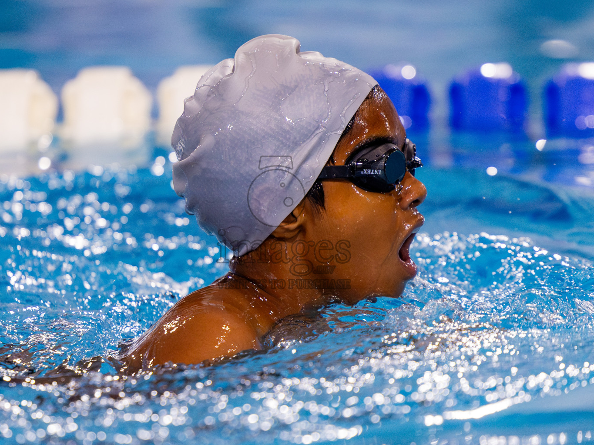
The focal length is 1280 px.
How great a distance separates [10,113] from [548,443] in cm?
1345

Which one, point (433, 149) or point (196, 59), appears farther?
point (196, 59)

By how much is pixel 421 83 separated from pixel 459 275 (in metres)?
10.0

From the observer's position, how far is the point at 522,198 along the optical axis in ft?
27.1

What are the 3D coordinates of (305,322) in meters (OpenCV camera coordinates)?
(0.02, 0.28, 3.64)

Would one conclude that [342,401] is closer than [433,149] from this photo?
Yes

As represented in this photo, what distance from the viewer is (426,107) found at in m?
15.5

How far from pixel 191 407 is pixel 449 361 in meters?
0.69

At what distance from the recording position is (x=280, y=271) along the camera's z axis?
11.9 ft

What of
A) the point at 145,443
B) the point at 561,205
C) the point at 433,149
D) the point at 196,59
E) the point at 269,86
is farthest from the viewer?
the point at 196,59

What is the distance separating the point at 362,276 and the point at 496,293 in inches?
54.0

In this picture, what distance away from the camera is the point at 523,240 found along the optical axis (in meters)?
6.22

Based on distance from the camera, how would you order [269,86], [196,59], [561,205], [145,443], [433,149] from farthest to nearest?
1. [196,59]
2. [433,149]
3. [561,205]
4. [269,86]
5. [145,443]

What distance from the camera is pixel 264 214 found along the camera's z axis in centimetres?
353

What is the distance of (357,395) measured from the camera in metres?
2.83

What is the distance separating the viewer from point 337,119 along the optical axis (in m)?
3.47

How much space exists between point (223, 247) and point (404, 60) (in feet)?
49.7

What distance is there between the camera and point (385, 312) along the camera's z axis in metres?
3.87

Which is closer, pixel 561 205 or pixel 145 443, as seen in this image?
pixel 145 443

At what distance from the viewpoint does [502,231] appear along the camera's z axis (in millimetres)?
6859

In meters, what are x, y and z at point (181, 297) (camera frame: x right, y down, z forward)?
(-0.50, 0.32, 5.52)

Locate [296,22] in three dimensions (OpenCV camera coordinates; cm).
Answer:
(-1, -333, 2138)

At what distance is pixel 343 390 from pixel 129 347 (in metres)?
1.02
